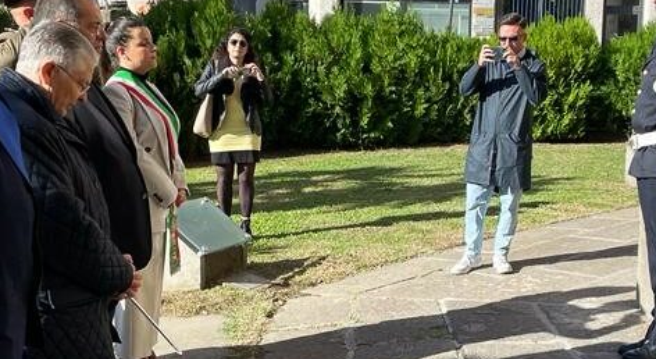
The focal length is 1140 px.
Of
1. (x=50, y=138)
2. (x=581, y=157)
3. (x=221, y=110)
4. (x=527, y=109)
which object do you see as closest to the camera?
(x=50, y=138)

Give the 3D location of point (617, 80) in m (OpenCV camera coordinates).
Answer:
(4.60, -1.59, 17.78)

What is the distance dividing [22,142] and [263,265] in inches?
201

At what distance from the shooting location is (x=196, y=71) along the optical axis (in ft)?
50.6

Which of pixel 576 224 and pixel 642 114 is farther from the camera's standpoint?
pixel 576 224

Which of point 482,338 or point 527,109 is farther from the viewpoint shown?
point 527,109

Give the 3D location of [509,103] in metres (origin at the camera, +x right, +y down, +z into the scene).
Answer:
(1.23, -0.52, 7.65)

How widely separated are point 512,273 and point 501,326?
59.8 inches

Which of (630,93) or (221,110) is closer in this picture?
(221,110)

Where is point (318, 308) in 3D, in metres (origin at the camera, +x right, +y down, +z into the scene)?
(-0.05, 0.80, 7.11)

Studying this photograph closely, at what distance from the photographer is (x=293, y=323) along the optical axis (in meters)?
6.76

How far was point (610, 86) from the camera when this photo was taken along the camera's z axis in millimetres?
17757

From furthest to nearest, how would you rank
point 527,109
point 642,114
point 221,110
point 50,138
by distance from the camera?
1. point 221,110
2. point 527,109
3. point 642,114
4. point 50,138

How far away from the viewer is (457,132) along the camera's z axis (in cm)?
1741

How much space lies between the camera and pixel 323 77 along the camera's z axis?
1650cm

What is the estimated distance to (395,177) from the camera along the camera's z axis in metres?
13.6

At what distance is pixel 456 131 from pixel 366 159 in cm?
242

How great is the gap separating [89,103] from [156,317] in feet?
5.44

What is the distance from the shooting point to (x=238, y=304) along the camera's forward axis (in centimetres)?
731

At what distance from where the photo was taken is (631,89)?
17663mm

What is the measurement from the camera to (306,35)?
1658cm

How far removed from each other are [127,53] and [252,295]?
2531mm

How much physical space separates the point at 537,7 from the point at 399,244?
20.4m
